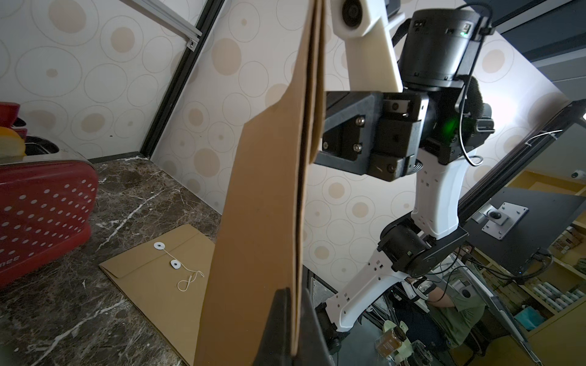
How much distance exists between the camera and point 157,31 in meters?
0.56

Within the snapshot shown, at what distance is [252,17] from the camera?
65.4 centimetres

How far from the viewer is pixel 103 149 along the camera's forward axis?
0.63 metres

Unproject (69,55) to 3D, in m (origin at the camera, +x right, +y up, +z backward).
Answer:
(-0.458, 0.248, -0.423)

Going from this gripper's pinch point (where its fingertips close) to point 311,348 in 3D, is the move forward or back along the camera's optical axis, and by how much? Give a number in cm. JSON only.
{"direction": "back", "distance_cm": 3.3}

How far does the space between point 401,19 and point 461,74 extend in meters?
0.09

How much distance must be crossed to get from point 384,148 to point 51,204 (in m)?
0.45

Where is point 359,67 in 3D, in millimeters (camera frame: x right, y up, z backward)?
(63, 98, -186)

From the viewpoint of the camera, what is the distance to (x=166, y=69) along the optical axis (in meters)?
0.66

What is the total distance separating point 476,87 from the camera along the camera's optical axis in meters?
0.22

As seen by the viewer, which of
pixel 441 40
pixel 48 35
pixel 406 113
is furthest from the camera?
pixel 48 35

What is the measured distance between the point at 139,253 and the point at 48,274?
5.32 inches

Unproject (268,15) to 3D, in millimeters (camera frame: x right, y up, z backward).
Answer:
(-70, 497, -647)

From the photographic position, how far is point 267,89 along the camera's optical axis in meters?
0.70

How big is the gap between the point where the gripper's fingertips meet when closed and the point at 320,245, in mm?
754

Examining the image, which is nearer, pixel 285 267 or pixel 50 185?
pixel 285 267

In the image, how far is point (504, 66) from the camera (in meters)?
0.59

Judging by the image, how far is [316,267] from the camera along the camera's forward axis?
2.761 ft

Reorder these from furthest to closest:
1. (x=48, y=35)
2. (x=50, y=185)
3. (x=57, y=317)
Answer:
1. (x=48, y=35)
2. (x=57, y=317)
3. (x=50, y=185)

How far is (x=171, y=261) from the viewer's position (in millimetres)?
498

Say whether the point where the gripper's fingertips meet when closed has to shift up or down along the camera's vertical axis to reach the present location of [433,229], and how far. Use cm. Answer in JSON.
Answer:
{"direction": "down", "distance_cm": 2.7}

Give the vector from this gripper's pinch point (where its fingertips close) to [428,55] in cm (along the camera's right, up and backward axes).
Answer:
(13.5, 16.8, -10.5)

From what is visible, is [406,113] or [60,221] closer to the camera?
[406,113]

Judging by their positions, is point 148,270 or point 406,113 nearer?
point 406,113

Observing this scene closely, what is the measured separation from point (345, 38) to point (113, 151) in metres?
0.80

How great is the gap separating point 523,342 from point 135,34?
127.3 centimetres

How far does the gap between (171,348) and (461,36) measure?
1.923 ft
